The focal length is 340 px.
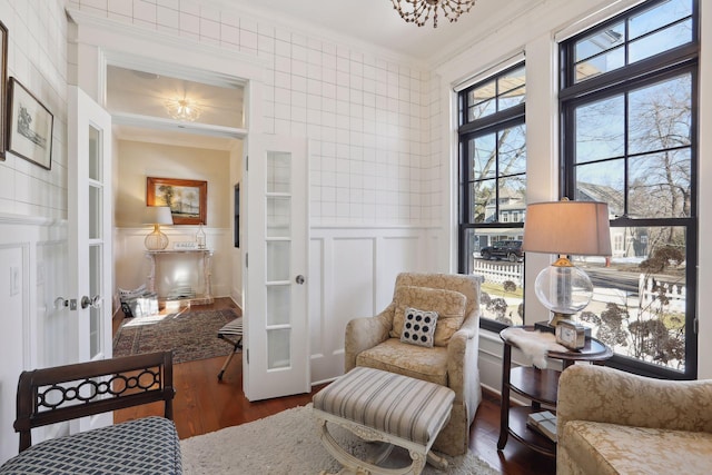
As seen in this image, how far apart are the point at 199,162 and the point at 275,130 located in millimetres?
3862

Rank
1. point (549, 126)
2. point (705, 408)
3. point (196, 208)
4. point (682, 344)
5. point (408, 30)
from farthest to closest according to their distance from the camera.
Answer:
point (196, 208) > point (408, 30) > point (549, 126) > point (682, 344) > point (705, 408)

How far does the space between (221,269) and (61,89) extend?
14.6 feet

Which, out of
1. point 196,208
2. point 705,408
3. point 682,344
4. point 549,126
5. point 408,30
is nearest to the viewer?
point 705,408

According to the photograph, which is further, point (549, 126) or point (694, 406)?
point (549, 126)

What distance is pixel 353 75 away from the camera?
121 inches

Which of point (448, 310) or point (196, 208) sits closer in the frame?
point (448, 310)

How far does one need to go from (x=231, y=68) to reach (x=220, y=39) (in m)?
0.21

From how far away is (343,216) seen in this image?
3.02 metres

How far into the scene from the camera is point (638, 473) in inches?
40.6

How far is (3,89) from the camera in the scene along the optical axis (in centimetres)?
132

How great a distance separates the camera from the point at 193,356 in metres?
3.41

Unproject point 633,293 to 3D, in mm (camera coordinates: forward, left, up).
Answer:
(2039, -1644, -330)

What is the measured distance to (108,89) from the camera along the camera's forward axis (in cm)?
357

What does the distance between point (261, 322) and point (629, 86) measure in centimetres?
286

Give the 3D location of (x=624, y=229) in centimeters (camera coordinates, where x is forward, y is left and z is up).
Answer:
(207, -162, 5)

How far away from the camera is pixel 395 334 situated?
2535mm

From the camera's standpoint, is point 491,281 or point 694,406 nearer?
point 694,406

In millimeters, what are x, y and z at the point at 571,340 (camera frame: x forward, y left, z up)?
(1775, -1110, -534)

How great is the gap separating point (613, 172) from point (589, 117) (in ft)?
1.38

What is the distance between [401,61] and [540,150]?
161 cm

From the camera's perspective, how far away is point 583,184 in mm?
2293

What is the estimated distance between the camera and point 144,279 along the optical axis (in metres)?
5.67
